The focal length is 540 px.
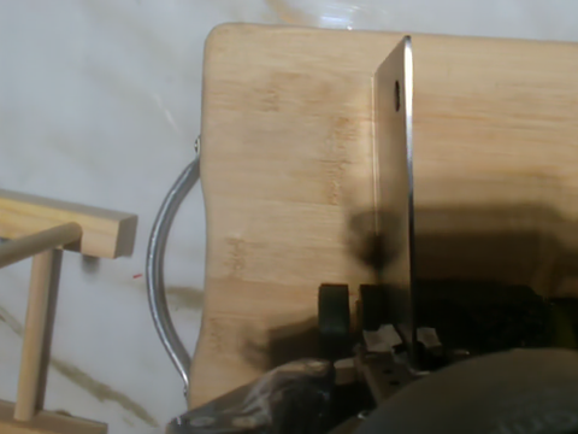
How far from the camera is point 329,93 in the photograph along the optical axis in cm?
24.3

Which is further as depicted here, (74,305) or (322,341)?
(74,305)

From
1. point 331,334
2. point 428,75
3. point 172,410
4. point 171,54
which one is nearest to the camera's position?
point 331,334

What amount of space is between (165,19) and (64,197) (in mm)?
101

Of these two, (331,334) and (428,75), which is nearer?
(331,334)

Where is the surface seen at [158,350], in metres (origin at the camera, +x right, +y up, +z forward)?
(-0.068, -0.069, 0.285)

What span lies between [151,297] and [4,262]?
0.274ft

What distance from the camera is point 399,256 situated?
17.7 cm

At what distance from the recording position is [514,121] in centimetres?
23.7

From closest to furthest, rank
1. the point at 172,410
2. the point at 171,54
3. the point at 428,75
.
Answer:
the point at 428,75, the point at 171,54, the point at 172,410

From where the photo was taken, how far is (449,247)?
0.810 ft

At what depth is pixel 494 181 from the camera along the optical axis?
9.50 inches

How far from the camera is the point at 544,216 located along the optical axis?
0.241m

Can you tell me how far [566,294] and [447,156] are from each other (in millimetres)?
83

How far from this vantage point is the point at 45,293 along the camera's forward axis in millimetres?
276

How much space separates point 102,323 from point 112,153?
3.45 inches

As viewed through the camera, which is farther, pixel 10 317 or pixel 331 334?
pixel 10 317

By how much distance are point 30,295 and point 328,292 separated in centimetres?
15.1

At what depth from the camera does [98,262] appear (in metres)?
0.282

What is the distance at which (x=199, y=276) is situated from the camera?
0.912ft

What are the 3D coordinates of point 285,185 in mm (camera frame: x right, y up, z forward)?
(-1, 15, 250)

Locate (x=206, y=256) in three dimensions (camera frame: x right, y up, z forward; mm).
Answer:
(-39, -19, 261)

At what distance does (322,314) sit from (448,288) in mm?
66
